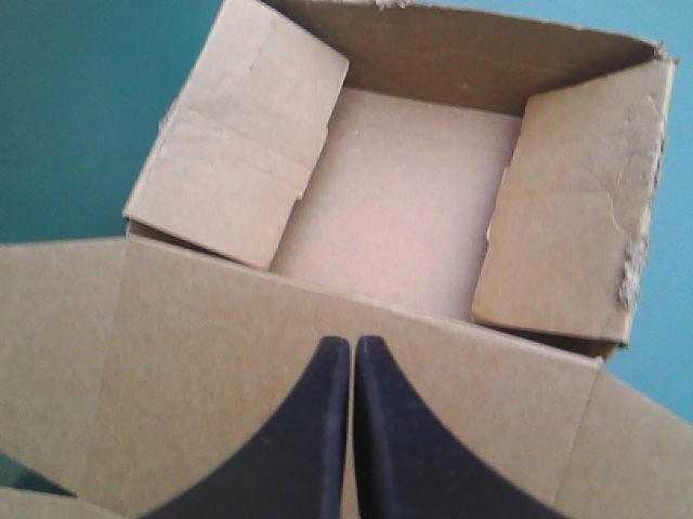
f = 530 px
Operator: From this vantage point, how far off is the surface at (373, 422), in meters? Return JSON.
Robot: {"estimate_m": 0.084}
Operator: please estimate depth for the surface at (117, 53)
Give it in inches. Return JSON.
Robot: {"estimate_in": 19.8}
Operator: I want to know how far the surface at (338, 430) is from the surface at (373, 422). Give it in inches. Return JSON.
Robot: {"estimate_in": 0.2}
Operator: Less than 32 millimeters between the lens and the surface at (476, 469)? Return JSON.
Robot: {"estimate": false}
